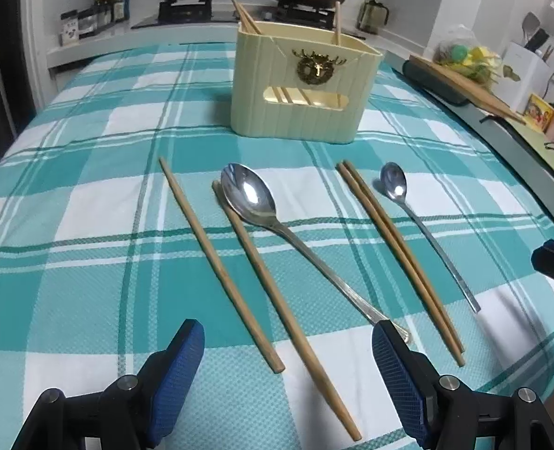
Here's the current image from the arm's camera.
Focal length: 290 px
So how far away from us is the point at (439, 168) in this picture?
A) 0.78m B) 0.36m C) 1.71m D) 3.74m
Answer: B)
Could you tell me how far apart the big spoon at (249, 195) and the cream holder at (305, 85) really are?
A) 0.15m B) 0.21m
Answer: A)
does the big spoon at (249, 195) exceed 0.1m in distance from the camera
A) No B) Yes
Answer: B)
The point at (319, 239) — depth?
A) 0.08m B) 0.04m C) 0.23m D) 0.13m
Answer: C)
For this image, determine the depth of the cream holder at (305, 85).
A) 0.43m B) 0.29m
Answer: B)
closest to cam between the point at (475, 199) and the point at (216, 222)?
A) the point at (475, 199) B) the point at (216, 222)
Answer: B)
